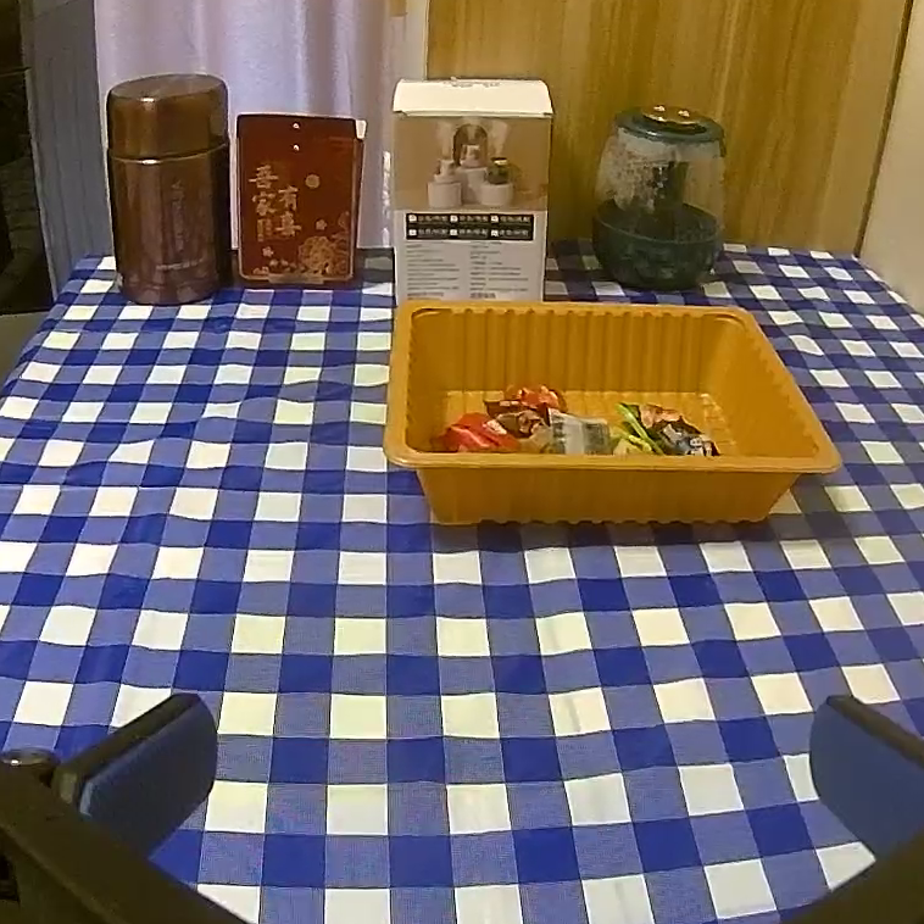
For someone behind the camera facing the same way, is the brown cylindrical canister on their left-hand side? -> yes
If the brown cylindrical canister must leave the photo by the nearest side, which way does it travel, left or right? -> left
